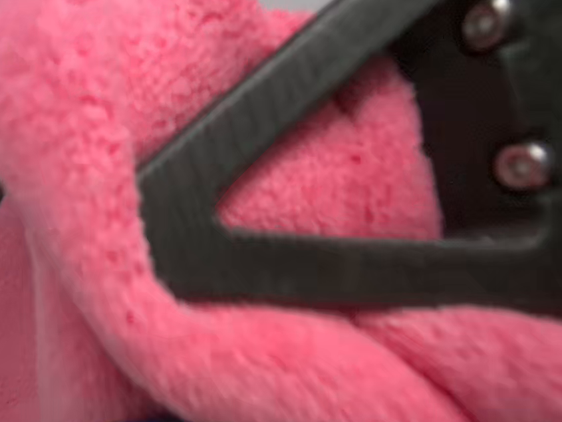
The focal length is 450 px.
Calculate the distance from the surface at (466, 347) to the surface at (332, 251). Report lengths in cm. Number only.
2.1
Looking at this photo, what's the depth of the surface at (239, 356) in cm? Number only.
5.9
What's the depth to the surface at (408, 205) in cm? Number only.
8.0
